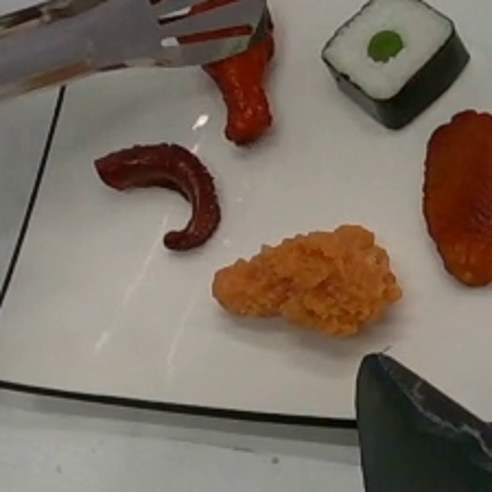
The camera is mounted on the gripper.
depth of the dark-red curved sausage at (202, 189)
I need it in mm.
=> 349
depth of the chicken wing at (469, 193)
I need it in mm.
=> 296
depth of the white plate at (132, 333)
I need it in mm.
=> 342
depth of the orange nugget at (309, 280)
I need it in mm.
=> 286
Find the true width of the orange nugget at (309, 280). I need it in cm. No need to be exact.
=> 3
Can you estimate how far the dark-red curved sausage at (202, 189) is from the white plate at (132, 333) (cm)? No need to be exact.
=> 6
